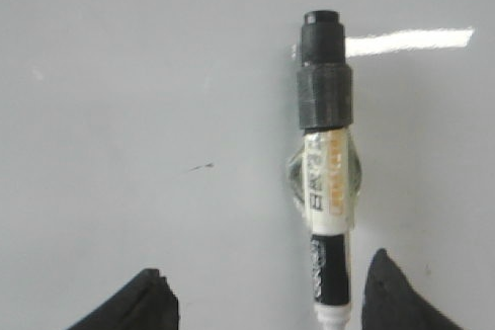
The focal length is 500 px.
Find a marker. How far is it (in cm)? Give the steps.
Position in the image: (331, 173)
Opposite edges: (295, 190), (356, 190)
Size in the image = 356 - 295 = 61 px
Physical size ≈ 2.3 cm
Depth = focal length × physical size / size in the image = 500 × 2.3 / 61 = 18.9 cm
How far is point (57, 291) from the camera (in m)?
0.209
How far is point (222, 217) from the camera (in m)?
0.204
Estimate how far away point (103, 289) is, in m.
0.210
